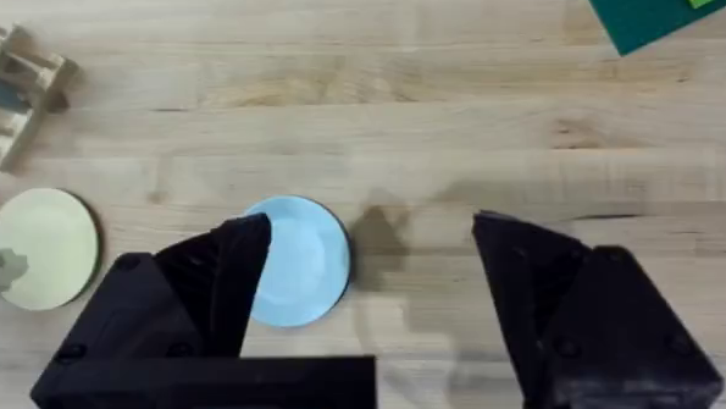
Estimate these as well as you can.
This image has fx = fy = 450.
Where in the image can you see the green baseplate?
(663,7)
Where along the depth axis is the spot at (134,177), counting from the camera (m)? Number only.
0.427
What's the distance from my viewpoint to the spot at (9,204) (m)? Number only.
0.442
